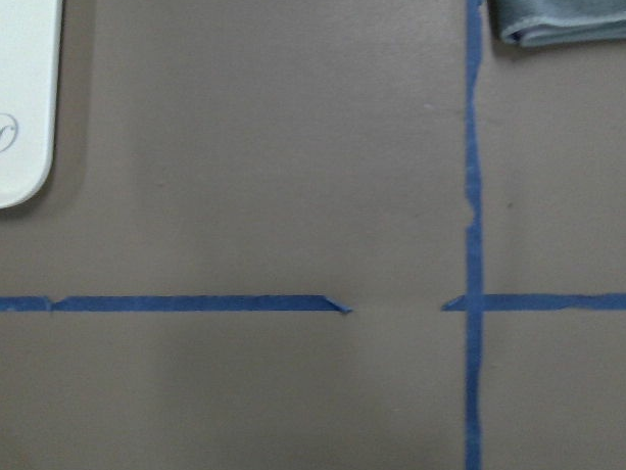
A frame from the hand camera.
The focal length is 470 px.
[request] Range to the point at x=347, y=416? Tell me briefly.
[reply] Looks like 29.0 cm.
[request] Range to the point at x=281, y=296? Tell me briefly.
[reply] Looks like 29.4 cm.
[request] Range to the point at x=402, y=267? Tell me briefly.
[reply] Looks like 28.8 cm.
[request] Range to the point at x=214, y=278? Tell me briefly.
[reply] Looks like 29.8 cm.
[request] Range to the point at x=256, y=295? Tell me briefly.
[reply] Looks like 29.5 cm.
